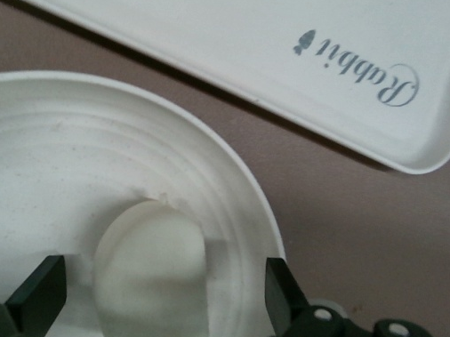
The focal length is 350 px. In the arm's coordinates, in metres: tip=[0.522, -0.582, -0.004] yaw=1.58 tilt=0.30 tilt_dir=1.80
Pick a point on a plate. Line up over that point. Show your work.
Plate: pixel (20, 162)
Where the gripper would land: (165, 278)
Error right in the image ≈ -0.060 m
Error up in the image ≈ 0.059 m
Image right, in the arm's axes = (cos(yaw), sin(yaw)) = (cos(1.58), sin(1.58)) = (-0.009, 1.000)
Image up, in the arm's axes = (-sin(yaw), cos(yaw)) = (-1.000, -0.009)
Move = error right × image right + error up × image up = -0.060 × (-0.009, 1.000) + 0.059 × (-1.000, -0.009) = (-0.058, -0.061) m
Target = tip + move = (0.522, -0.582) + (-0.058, -0.061) = (0.464, -0.643) m
Distance to move = √((-0.058)² + (-0.061)²) = 0.084 m
Lined up to begin with (within 0.02 m)? 0.084 ≥ 0.02, so no
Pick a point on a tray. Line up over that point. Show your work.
Tray: pixel (335, 28)
Where the gripper would land: (165, 278)
Error right in the image ≈ 0.092 m
Error up in the image ≈ 0.123 m
Image right, in the arm's axes = (cos(yaw), sin(yaw)) = (cos(1.58), sin(1.58)) = (-0.009, 1.000)
Image up, in the arm's axes = (-sin(yaw), cos(yaw)) = (-1.000, -0.009)
Move = error right × image right + error up × image up = 0.092 × (-0.009, 1.000) + 0.123 × (-1.000, -0.009) = (-0.124, 0.091) m
Target = tip + move = (0.522, -0.582) + (-0.124, 0.091) = (0.398, -0.491) m
Distance to move = √((-0.124)² + 0.091²) = 0.154 m
Lined up to begin with (within 0.02 m)? 0.154 ≥ 0.02, so no
